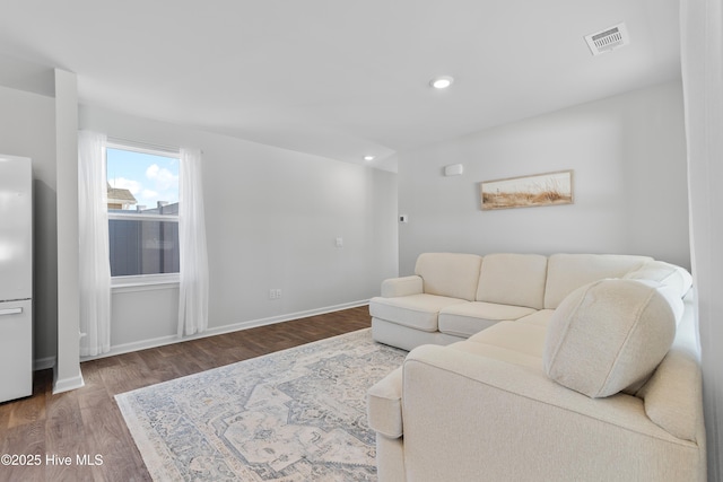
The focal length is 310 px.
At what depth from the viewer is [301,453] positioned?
5.34 ft

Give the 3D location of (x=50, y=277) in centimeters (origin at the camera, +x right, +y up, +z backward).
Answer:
(-276, -32, -278)

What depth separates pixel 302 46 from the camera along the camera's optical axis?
209 centimetres

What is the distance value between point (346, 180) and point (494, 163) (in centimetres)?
238

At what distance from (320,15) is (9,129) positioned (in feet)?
9.36

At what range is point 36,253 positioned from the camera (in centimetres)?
272

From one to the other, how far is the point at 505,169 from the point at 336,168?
256 cm

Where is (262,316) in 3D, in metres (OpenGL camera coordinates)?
(-1.31, -1.00, -4.15)

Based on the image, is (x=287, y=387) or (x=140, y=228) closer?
(x=287, y=387)

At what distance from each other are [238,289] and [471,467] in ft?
11.5

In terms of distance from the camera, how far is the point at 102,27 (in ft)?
6.19

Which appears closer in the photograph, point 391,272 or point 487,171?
point 487,171

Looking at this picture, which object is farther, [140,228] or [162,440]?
[140,228]

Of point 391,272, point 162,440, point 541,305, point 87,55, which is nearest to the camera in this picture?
point 162,440

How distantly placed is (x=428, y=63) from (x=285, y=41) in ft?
3.34

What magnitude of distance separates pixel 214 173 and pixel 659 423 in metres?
4.06

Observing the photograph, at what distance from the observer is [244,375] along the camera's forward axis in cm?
257

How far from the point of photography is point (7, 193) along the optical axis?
2184 mm

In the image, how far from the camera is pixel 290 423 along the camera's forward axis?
6.18 feet

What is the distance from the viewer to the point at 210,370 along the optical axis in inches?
105

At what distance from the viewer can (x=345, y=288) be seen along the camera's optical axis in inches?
203

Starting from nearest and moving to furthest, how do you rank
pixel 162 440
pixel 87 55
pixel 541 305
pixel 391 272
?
pixel 162 440
pixel 87 55
pixel 541 305
pixel 391 272

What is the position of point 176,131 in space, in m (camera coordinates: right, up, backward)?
(-2.06, 1.22, -3.50)
